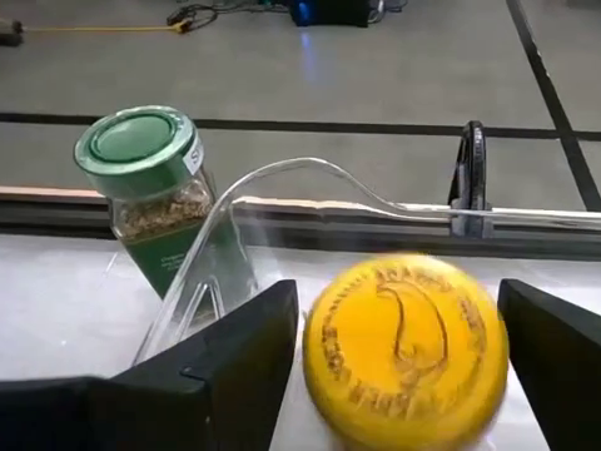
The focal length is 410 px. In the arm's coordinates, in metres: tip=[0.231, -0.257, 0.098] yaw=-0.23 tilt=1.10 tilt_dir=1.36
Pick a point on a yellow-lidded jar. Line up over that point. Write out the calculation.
Yellow-lidded jar: at (403, 351)
Spot straight below the gripper: (402, 296)
Offset right in the picture ≈ -0.002 m
Offset up in the picture ≈ -0.022 m
Picture right, in the arm's axes = (cos(yaw), sin(yaw)) = (cos(-0.23), sin(-0.23)) = (0.974, -0.228)
Picture up, in the arm's axes = (-sin(yaw), cos(yaw)) = (0.228, 0.974)
Move = offset right * picture right + offset up * picture up = -0.002 * (0.974, -0.228) + (-0.022) * (0.228, 0.974) = (-0.007, -0.021) m
New position = tip + move = (0.231, -0.257) + (-0.007, -0.021) = (0.224, -0.278) m
Distance to move = sqrt((-0.007)^2 + (-0.021)^2) = 0.022 m
Lined up before moving (within 0.02 m)? 0.022 >= 0.02, so no
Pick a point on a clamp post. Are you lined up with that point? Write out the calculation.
Clamp post: at (472, 176)
Spot straight below the gripper: (402, 296)
Offset right in the picture ≈ 0.053 m
Offset up in the picture ≈ 0.128 m
Picture right, in the arm's axes = (cos(yaw), sin(yaw)) = (cos(-0.23), sin(-0.23)) = (0.974, -0.228)
Picture up, in the arm's axes = (-sin(yaw), cos(yaw)) = (0.228, 0.974)
Move = offset right * picture right + offset up * picture up = 0.053 * (0.974, -0.228) + 0.128 * (0.228, 0.974) = (0.081, 0.113) m
New position = tip + move = (0.231, -0.257) + (0.081, 0.113) = (0.312, -0.144) m
Distance to move = sqrt(0.081^2 + 0.113^2) = 0.139 m
Lined up (within 0.02 m)? 0.139 >= 0.02, so no
